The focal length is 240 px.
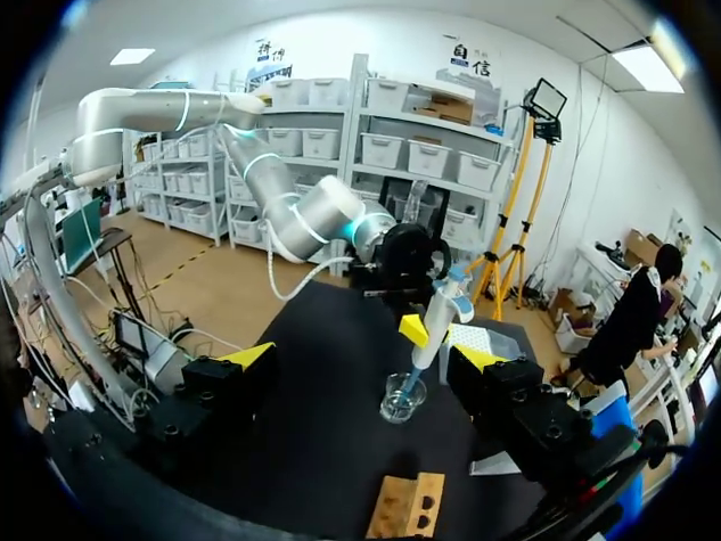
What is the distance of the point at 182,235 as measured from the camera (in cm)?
238.0

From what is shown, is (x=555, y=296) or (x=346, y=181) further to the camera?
(x=555, y=296)

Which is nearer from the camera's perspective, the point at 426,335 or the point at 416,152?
the point at 426,335

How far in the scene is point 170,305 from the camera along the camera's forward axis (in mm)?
1434

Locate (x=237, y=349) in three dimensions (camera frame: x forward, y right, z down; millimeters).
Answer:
(1277, -750, 484)

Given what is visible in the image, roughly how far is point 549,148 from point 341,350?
6.189ft

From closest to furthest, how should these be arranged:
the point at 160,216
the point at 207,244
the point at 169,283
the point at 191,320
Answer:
the point at 191,320
the point at 169,283
the point at 207,244
the point at 160,216

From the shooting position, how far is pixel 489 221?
1822 mm

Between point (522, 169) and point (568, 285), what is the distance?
168.6 centimetres

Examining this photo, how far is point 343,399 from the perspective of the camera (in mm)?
397

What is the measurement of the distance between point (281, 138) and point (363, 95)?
2.320 feet

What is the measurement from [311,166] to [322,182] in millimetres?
1878

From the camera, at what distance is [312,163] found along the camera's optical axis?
5.428 ft

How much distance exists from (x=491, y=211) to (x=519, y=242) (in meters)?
0.376

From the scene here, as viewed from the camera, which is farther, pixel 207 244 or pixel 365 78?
pixel 207 244

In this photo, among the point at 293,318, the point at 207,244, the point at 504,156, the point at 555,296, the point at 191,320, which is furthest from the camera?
the point at 207,244

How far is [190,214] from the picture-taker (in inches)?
83.32

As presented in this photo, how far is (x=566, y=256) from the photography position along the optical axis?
6.044ft

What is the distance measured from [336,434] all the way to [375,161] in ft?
5.217

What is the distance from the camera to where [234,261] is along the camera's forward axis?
2.055 m

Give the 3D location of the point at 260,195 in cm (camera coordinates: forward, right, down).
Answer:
(45.1, -20.8, -15.4)

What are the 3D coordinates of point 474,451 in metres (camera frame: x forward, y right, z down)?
(0.302, 0.200, 0.326)

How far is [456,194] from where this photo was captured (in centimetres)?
185.7
